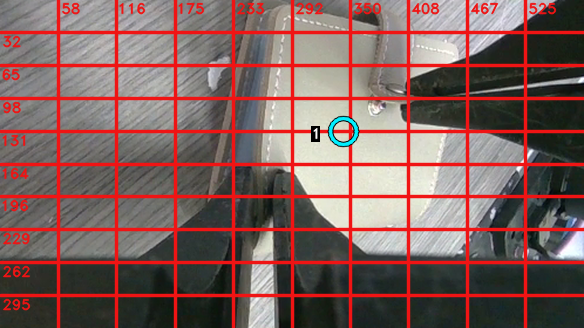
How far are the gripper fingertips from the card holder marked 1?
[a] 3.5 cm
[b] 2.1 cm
a
